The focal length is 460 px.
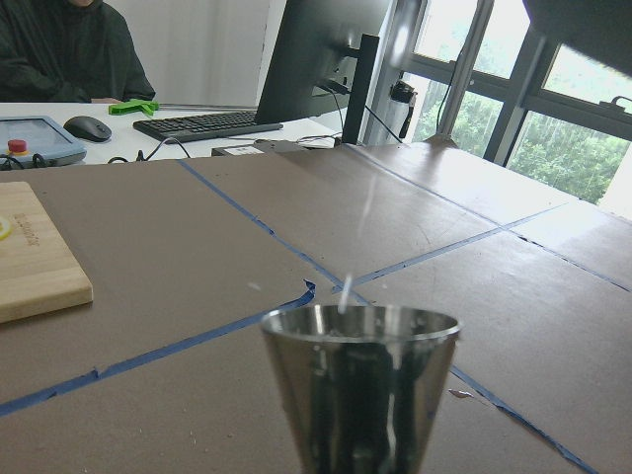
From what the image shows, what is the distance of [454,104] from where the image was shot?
3.951ft

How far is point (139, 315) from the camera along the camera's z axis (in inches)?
15.95

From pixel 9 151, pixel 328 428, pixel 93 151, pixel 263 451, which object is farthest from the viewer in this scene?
pixel 93 151

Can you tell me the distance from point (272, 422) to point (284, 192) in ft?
1.461

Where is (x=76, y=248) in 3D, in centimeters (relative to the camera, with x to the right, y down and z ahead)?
(-24.9, 0.9, 47.7)

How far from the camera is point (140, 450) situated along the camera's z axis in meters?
0.293

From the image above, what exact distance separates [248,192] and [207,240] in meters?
0.169

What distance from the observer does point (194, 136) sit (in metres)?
1.167

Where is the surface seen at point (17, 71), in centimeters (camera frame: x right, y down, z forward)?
(-81.2, -45.6, 123.8)

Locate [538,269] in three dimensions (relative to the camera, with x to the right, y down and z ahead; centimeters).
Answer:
(32.3, 4.3, 66.7)

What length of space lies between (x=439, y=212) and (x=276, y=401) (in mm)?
527

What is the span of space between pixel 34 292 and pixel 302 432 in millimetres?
292

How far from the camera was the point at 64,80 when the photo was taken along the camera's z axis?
4.326ft

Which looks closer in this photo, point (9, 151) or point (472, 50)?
point (9, 151)

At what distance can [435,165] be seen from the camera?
1055 millimetres

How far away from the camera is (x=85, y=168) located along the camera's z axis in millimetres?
651

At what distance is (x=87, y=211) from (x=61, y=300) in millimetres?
190

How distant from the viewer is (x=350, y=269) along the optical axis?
554mm

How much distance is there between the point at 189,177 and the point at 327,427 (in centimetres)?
57.9

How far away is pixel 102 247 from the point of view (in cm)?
48.8

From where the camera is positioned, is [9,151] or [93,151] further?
[93,151]

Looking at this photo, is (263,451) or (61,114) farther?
(61,114)

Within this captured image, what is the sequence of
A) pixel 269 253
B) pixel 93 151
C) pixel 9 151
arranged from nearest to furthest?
pixel 269 253
pixel 9 151
pixel 93 151
